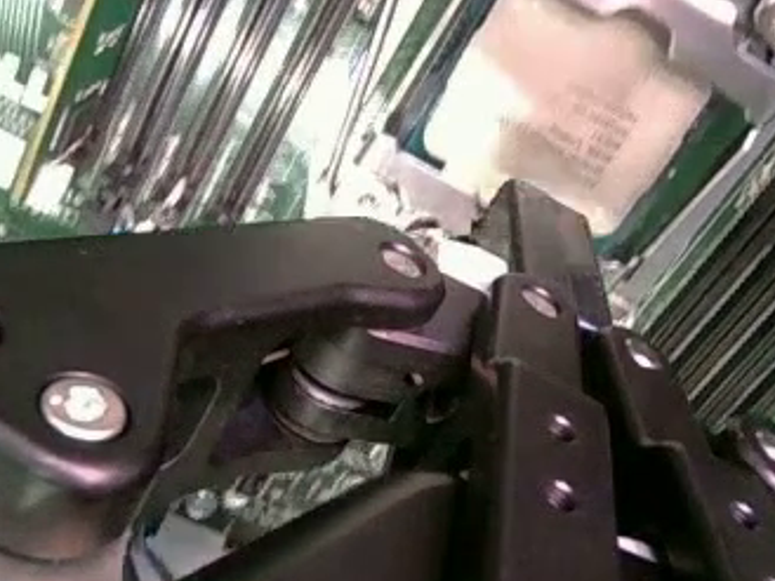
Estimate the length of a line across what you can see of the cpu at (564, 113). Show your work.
Real span ≈ 4.4 cm
Opposite edges: (462, 54), (663, 171)
Apparent span = √((663 − 462)² + (171 − 54)²) = 233 px
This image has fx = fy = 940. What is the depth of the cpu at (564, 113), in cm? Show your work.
Distance from the camera = focal length × real span / apparent span = 940 × 4.4 / 233 = 17.8 cm
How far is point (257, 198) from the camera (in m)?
0.192
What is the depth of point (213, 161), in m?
0.186
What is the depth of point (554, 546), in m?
0.079
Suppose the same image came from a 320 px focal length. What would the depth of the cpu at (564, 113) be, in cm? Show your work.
Distance from the camera = focal length × real span / apparent span = 320 × 4.4 / 233 = 6.0 cm
